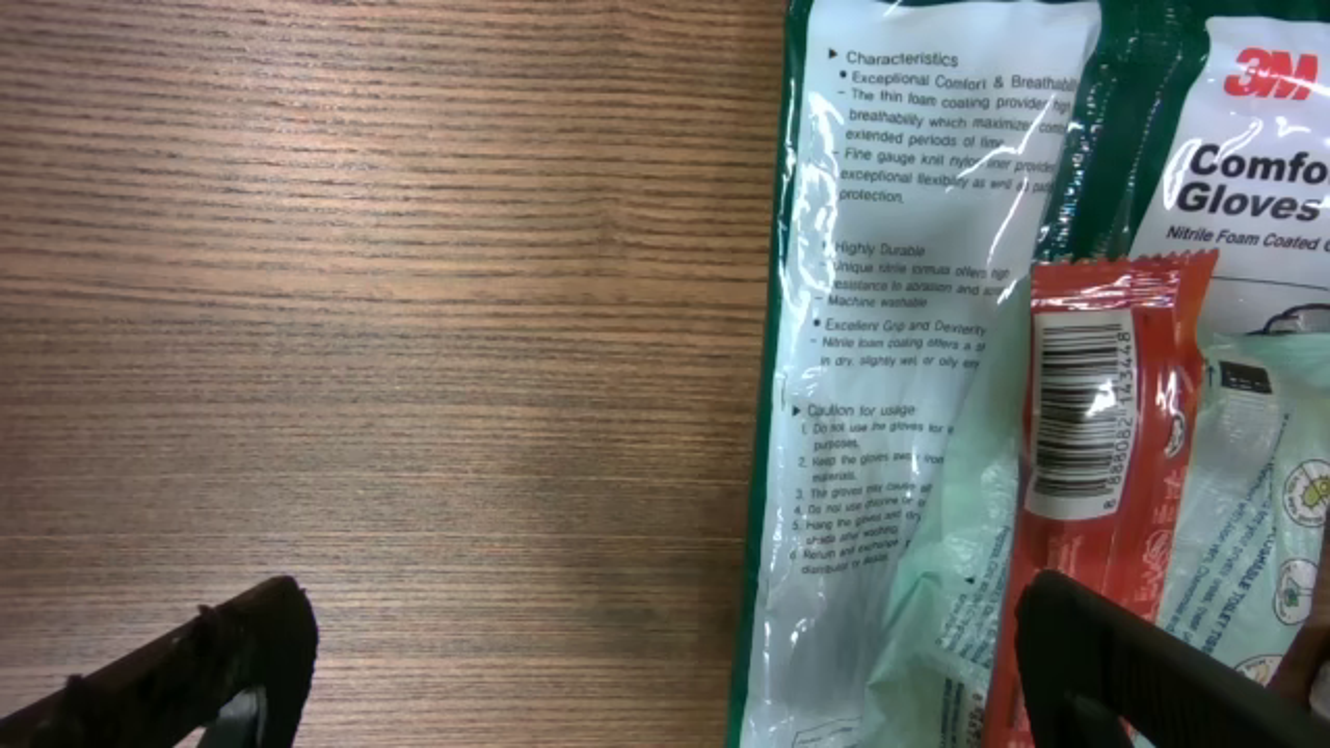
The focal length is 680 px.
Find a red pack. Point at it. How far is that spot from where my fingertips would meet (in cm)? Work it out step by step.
Where the fingertips would meet: pixel (661, 615), depth ≈ 9.5 cm
Red pack: pixel (1114, 310), depth ≈ 9.9 cm
Ahead = object depth − fingertip depth = 9.9 − 9.5 = 0.4 cm
Right of the fingertips ≈ 6.7 cm
Down from the fingertips ≈ -4.3 cm
Straight-line distance = √(ahead² + right² + down²) = √(0.4² + 6.7² + (-4.3)²) = 8.0 cm
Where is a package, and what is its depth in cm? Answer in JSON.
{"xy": [925, 113], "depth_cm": 12.4}
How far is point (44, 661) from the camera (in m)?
0.16
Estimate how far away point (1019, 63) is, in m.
0.12
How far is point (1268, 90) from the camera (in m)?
0.12
